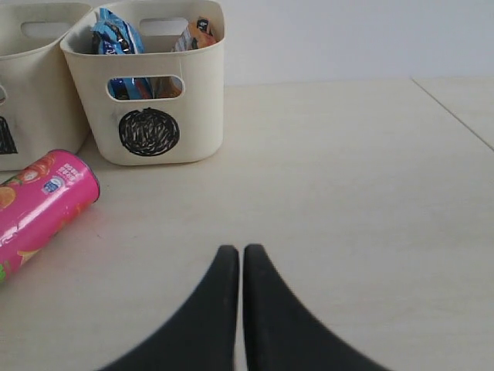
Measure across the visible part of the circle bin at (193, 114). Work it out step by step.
Real size ≈ 15.8 cm
Edges: (75, 82), (223, 82)
Apparent size = 223 - 75 = 148 px
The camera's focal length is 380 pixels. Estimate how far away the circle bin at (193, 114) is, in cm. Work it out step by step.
Depth = focal length * real size / apparent size = 380 * 15.8 / 148 = 40.6 cm
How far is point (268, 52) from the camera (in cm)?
64.6
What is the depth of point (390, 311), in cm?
30.4
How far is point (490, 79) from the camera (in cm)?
68.4
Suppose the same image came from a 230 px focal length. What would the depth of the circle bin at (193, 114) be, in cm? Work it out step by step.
Depth = focal length * real size / apparent size = 230 * 15.8 / 148 = 24.6 cm
